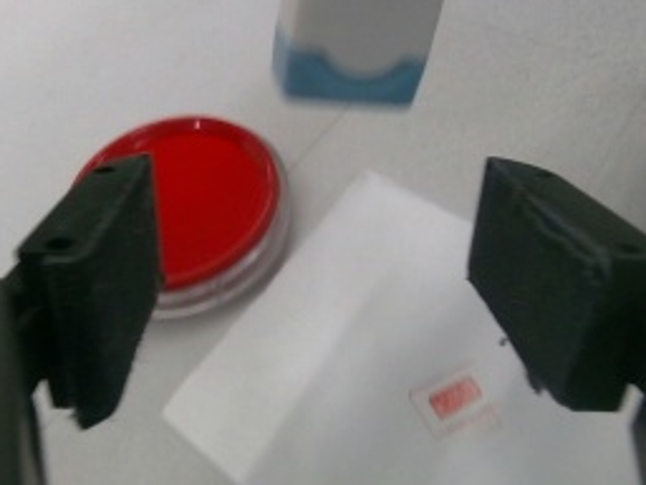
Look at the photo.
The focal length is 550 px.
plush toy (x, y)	no plush toy in view
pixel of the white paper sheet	(x=352, y=352)
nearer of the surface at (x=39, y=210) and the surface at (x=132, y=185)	the surface at (x=132, y=185)
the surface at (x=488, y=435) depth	14.6 cm
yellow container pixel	not in this picture
